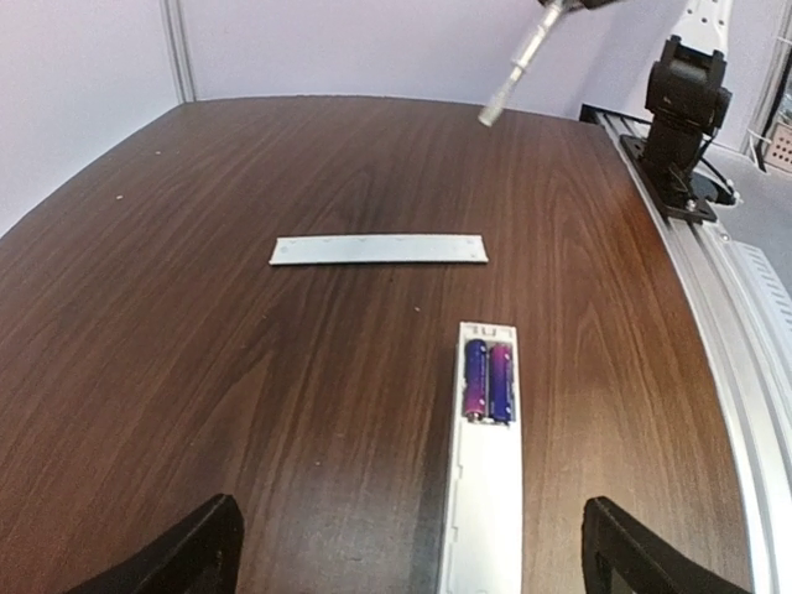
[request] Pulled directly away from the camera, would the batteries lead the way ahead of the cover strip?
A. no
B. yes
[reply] A. no
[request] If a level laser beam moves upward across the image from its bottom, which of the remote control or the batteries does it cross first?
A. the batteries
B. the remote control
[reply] B. the remote control
